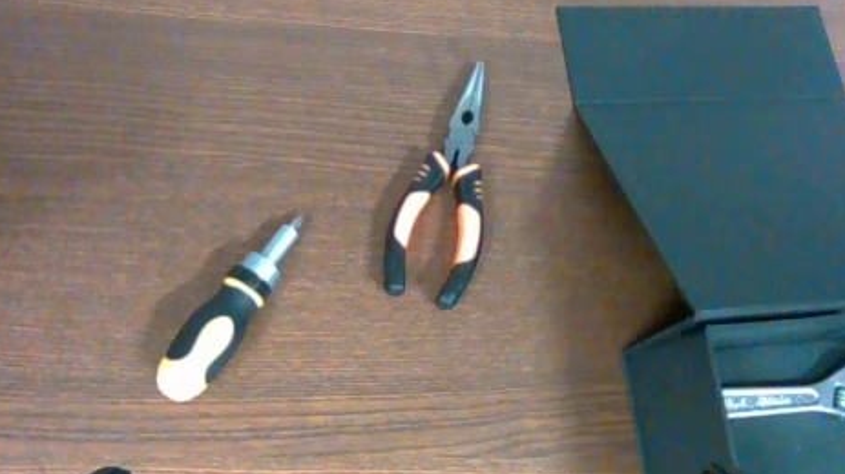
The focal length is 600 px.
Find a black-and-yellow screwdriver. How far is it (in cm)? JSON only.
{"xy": [205, 343], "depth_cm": 29.5}
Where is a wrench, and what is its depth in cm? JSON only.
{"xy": [842, 396], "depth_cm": 34.5}
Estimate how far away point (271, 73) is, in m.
0.375
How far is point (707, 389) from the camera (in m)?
0.270
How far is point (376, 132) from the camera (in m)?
0.371
